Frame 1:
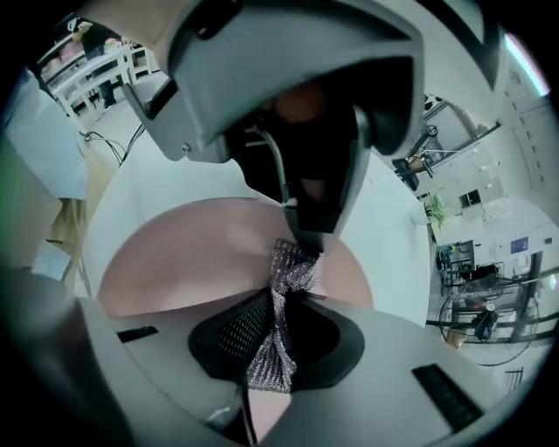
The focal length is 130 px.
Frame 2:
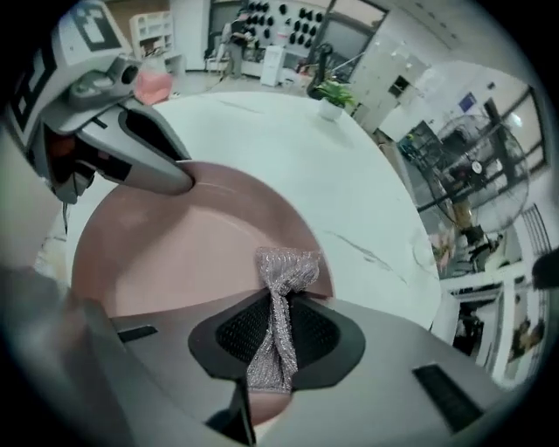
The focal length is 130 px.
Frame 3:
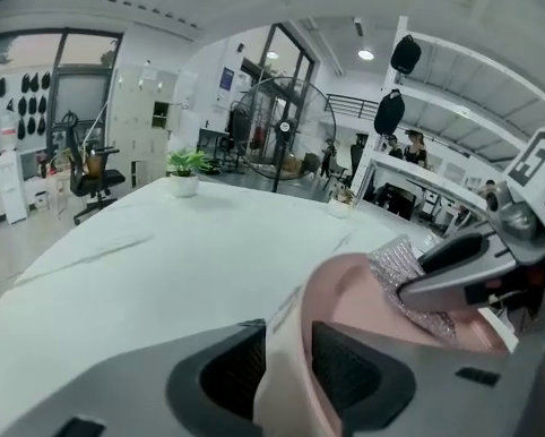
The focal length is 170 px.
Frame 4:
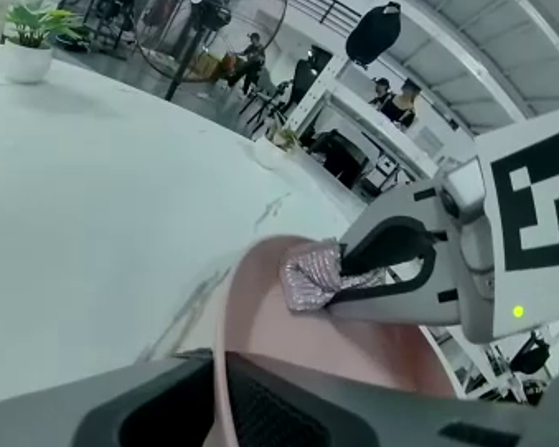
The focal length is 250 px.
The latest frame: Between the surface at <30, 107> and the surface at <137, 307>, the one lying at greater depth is the surface at <30, 107>.
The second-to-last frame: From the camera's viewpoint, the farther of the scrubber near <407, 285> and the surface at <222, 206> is the surface at <222, 206>.
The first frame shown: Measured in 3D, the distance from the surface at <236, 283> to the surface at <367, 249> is 17.4 cm.
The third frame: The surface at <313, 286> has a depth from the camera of 13.2 cm.
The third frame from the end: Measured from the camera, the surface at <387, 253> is 17.1 cm away.
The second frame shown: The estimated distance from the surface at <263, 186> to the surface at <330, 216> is 9.7 cm.
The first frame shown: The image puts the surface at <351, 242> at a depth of 16.0 cm.
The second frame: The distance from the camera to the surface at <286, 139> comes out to 19.8 cm.
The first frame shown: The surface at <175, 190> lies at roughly 10.5 cm from the camera.
